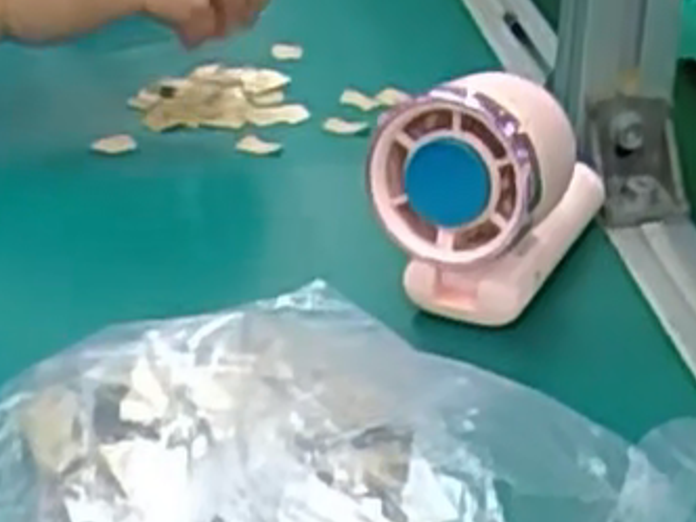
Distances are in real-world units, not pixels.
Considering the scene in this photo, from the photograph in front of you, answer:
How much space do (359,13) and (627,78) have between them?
30.2cm

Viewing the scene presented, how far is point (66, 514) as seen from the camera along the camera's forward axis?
41.6 centimetres

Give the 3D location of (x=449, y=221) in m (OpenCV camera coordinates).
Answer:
(0.033, -0.013, 0.487)

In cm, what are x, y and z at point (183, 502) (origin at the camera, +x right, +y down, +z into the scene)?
(-4.4, 6.5, 40.9)

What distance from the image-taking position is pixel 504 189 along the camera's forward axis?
0.481 meters

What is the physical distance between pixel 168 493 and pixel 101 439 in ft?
0.111

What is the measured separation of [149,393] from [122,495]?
3.1cm

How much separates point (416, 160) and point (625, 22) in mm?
158

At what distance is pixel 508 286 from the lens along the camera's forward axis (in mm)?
508

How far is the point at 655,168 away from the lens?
2.023ft

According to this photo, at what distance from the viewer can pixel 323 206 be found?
2.077 ft

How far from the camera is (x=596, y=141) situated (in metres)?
0.602

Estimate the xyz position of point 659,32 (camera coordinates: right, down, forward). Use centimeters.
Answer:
(12.6, -9.3, 59.3)

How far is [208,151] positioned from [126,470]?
0.812 ft

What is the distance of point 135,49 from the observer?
732 mm

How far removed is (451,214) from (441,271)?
2.9 cm

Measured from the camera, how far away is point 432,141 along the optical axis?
1.583ft

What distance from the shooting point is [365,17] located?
2.873 ft
